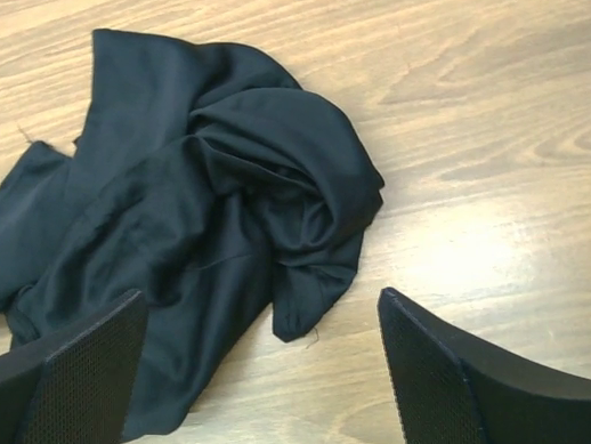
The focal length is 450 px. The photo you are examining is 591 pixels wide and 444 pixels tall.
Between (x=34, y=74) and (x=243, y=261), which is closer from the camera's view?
(x=243, y=261)

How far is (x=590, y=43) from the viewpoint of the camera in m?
0.283

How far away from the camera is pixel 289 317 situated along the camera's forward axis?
10.80 inches

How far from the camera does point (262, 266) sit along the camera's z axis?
26.8 cm

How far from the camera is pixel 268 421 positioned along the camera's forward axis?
277 millimetres

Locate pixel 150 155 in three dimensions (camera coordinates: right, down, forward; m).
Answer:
(-0.085, -0.039, 0.260)

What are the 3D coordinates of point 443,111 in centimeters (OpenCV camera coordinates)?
(9.4, -7.0, 29.2)

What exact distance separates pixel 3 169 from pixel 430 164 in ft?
1.061

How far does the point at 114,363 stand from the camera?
117 millimetres

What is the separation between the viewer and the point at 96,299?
27.5 cm

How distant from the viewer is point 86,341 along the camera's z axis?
3.96 inches

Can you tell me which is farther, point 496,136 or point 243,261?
point 496,136

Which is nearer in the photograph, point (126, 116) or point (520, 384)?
point (520, 384)

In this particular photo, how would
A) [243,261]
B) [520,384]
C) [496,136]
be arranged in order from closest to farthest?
[520,384] → [243,261] → [496,136]

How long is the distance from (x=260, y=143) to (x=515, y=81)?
16.6cm

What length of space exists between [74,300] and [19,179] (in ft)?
0.398

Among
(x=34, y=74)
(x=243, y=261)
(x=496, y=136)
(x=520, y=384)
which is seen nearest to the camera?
(x=520, y=384)

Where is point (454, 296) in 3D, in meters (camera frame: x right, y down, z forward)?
(0.095, 0.045, 0.270)

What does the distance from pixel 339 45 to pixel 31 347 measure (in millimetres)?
278

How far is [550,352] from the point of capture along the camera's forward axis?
25.6 cm

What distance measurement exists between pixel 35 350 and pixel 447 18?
307 millimetres

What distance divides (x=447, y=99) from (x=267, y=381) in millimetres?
214

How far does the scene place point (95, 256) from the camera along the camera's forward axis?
27.3cm
